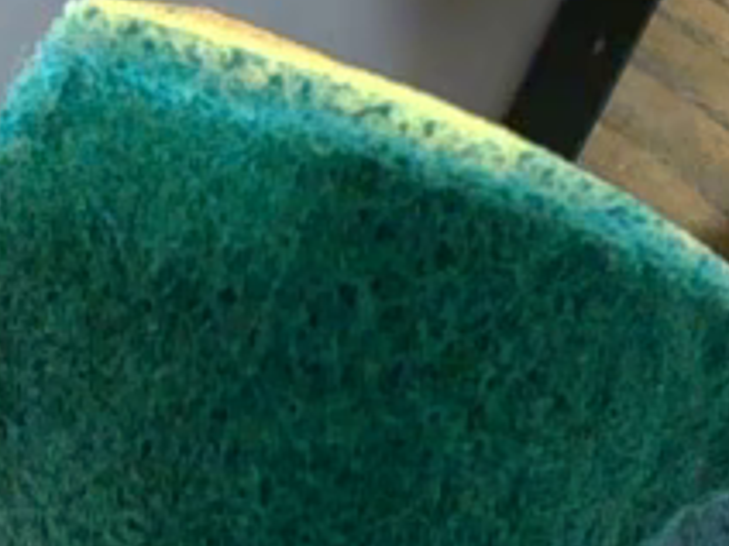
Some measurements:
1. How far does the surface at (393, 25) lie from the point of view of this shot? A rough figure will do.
about 239 mm
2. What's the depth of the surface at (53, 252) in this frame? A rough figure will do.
about 68 mm
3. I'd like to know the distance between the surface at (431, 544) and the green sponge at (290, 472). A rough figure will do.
about 10 mm
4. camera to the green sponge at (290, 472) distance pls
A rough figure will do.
about 65 mm
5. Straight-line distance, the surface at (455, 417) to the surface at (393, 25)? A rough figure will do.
about 182 mm
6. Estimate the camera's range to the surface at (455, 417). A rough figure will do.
about 66 mm
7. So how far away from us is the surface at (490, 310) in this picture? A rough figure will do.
about 67 mm
